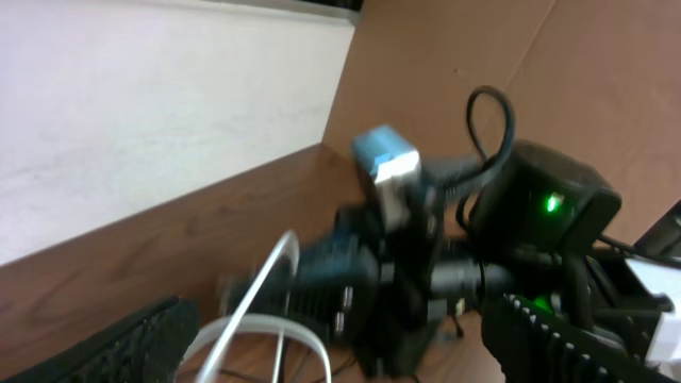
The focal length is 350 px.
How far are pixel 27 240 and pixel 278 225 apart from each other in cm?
39.3

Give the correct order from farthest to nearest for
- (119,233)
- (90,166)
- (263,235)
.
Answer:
(263,235)
(119,233)
(90,166)

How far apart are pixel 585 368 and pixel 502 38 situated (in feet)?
2.774

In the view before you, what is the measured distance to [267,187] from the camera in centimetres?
81.6

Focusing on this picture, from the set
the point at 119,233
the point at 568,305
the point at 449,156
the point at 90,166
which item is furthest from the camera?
the point at 449,156

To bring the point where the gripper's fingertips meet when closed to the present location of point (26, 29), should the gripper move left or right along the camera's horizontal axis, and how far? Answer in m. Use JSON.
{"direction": "left", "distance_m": 0.335}

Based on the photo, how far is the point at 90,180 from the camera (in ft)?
1.692

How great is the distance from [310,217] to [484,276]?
57.7 cm

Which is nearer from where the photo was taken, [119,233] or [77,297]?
[77,297]

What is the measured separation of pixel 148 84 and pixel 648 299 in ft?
2.015

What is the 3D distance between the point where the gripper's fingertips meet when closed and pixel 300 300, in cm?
10.7

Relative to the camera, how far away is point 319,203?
0.834m

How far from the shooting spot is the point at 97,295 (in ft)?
1.574

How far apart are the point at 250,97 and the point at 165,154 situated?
20.9 centimetres

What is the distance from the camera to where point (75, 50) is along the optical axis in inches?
16.21

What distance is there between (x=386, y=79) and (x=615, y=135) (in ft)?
1.733

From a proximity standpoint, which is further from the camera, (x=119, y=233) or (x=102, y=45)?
(x=119, y=233)

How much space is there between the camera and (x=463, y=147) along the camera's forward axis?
2.883 ft

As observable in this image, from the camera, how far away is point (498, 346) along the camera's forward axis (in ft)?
0.280

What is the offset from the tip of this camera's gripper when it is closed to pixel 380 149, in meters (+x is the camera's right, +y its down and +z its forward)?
(0.020, -0.055, 0.082)

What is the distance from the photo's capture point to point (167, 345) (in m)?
0.077

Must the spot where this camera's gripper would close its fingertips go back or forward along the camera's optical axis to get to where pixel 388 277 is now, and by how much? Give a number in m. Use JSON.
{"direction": "forward", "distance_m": 0.101}

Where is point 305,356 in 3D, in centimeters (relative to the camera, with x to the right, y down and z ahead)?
(-5.5, 24.3, 50.7)

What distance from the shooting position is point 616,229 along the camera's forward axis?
30.50 inches

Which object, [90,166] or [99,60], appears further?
[90,166]

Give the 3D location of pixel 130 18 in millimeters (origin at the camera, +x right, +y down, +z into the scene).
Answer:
(-276, -225, 444)

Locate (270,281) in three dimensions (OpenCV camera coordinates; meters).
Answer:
(-0.039, 0.049, 0.188)
